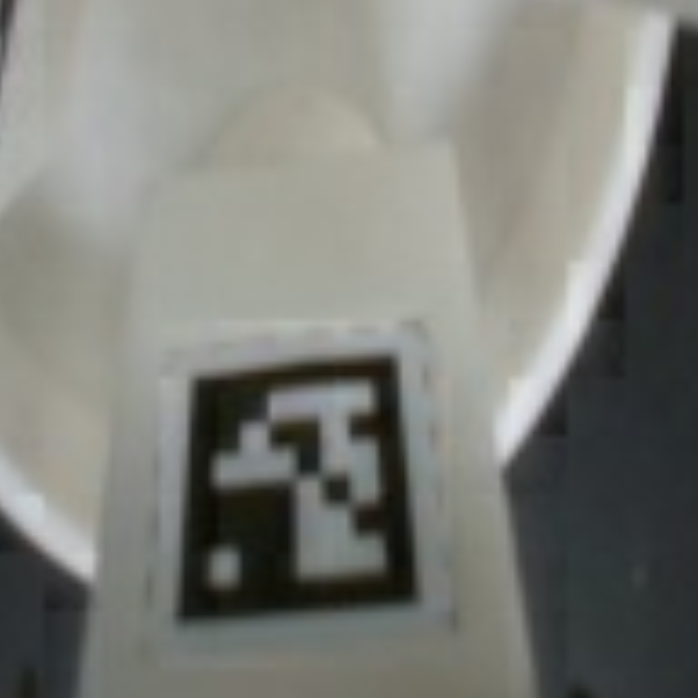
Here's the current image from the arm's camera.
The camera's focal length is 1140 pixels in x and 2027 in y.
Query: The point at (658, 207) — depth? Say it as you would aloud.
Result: Eighteen centimetres
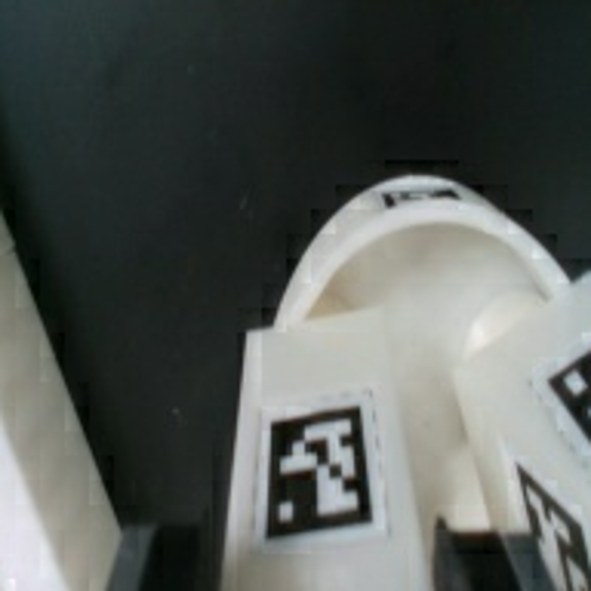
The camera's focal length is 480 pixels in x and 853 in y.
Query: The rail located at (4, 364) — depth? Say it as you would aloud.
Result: Fourteen centimetres
